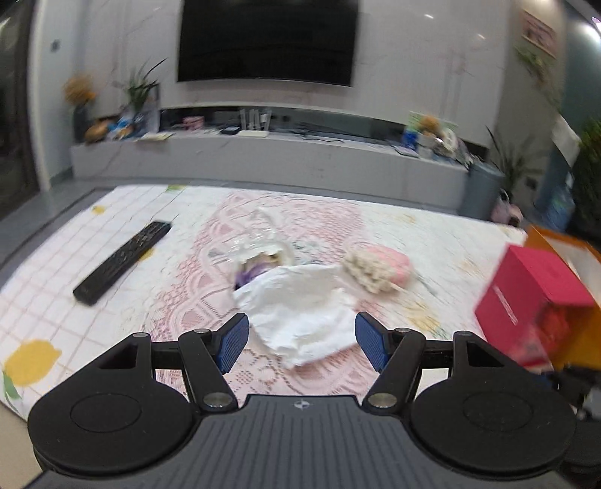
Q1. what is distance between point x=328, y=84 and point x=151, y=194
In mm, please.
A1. 1479mm

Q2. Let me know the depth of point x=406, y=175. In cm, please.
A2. 166.1cm

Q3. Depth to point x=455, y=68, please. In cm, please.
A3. 140.6cm

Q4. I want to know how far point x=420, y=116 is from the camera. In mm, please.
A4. 1624mm

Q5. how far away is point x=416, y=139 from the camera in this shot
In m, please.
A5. 1.684m

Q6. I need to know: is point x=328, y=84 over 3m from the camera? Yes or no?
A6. No

